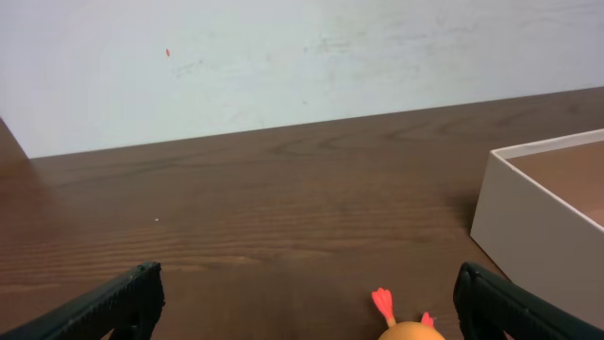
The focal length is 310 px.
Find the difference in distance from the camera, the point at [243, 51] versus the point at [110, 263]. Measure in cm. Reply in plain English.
Taking the point at [110, 263] as the reference, the point at [243, 51] is farther away by 18.0 cm.
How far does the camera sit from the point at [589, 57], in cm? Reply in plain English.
The point at [589, 57] lies at roughly 56.3 cm from the camera.
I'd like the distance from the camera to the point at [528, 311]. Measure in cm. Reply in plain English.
The depth of the point at [528, 311] is 6.5 cm.
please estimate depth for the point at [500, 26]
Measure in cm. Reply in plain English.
The estimated depth of the point at [500, 26] from the camera is 52.4 cm.
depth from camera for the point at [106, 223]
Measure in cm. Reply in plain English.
The z-distance from the camera to the point at [106, 223] is 41.1 cm.
